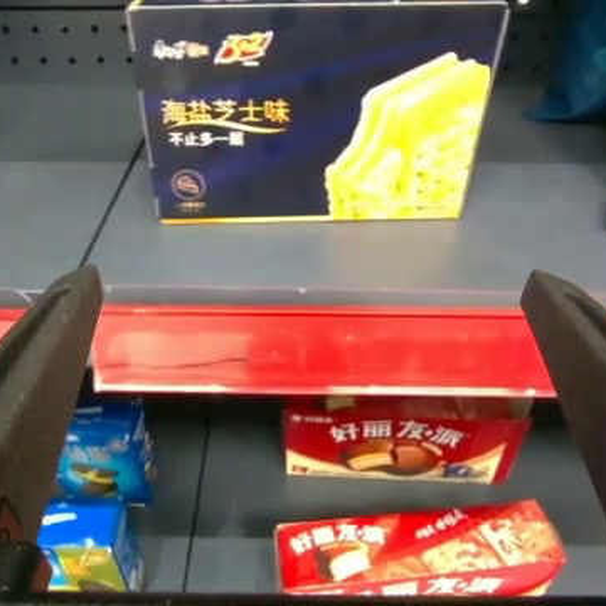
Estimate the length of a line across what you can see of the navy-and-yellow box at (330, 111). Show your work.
True size ≈ 18.7 cm
Edges: (142, 111), (483, 111)
Apparent size = 483 - 142 = 341 px
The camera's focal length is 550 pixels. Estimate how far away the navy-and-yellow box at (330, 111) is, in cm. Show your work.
Depth = focal length * true size / apparent size = 550 * 18.7 / 341 = 30.2 cm
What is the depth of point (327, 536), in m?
0.507
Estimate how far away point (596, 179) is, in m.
0.385
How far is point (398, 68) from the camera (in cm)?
28.4
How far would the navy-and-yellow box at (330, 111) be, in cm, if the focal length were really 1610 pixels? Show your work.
Depth = focal length * true size / apparent size = 1610 * 18.7 / 341 = 88.3 cm
